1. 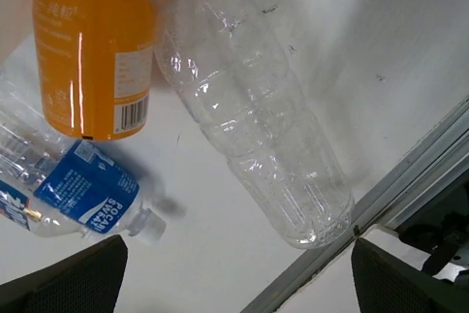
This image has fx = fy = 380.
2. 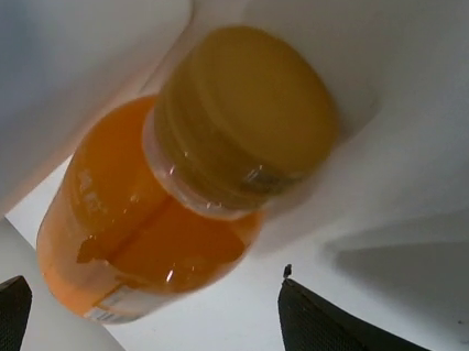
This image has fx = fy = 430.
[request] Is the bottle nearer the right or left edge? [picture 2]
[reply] left
